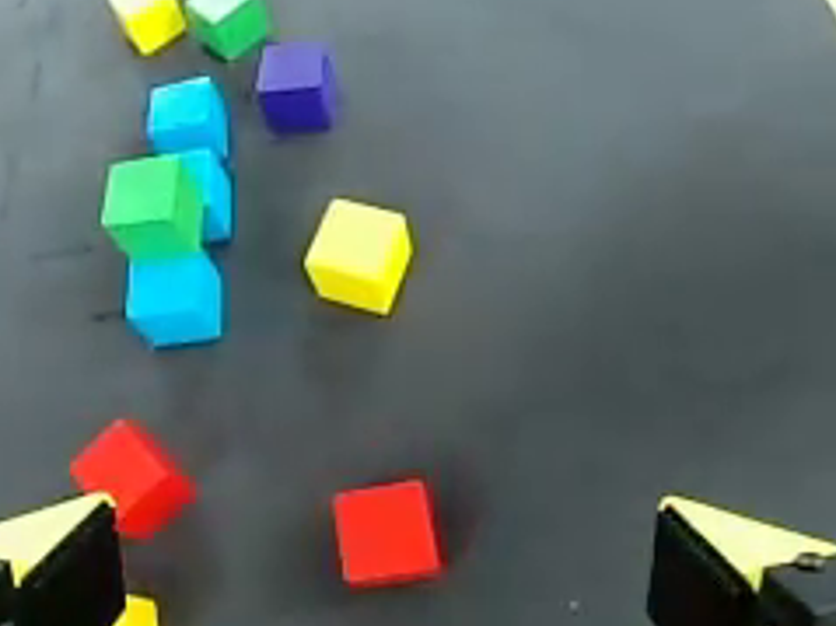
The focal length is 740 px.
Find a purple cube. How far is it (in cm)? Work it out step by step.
Position in the image: (299, 68)
Edge pixels: (295, 43), (295, 131)
Size in pixels = 131 − 43 = 88 px
Real size ≈ 4.1 cm
Distance from the camera = focal length × real size / size in pixels = 740 × 4.1 / 88 = 34.5 cm
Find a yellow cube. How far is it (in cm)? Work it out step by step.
Position in the image: (362, 250)
Edge pixels: (343, 301), (374, 209)
Size in pixels = √((374 − 343)² + (301 − 209)²) = 97 px
Real size ≈ 3.8 cm
Distance from the camera = focal length × real size / size in pixels = 740 × 3.8 / 97 = 29.0 cm
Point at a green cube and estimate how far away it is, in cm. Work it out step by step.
Position in the image: (152, 204)
Edge pixels: (146, 158), (157, 255)
Size in pixels = √((157 − 146)² + (255 − 158)²) = 98 px
Real size ≈ 3.8 cm
Distance from the camera = focal length × real size / size in pixels = 740 × 3.8 / 98 = 28.7 cm
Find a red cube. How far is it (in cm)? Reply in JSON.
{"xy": [120, 466], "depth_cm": 24.6}
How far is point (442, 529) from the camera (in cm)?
24.9
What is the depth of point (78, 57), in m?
0.409
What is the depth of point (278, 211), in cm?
33.0
